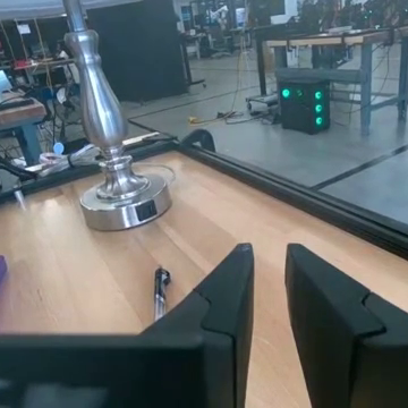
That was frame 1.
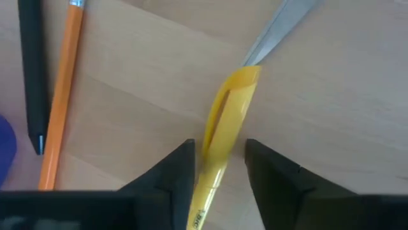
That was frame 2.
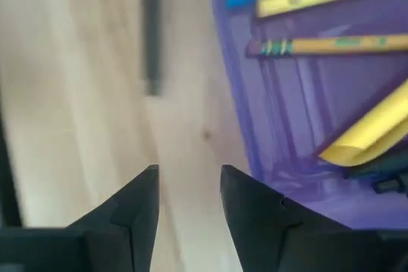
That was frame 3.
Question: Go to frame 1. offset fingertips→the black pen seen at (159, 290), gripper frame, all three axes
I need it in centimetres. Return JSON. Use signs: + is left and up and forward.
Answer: {"left_cm": 8.5, "up_cm": -14.8, "forward_cm": 20.5}

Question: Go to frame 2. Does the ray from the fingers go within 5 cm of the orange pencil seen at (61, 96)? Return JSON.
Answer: {"answer": false}

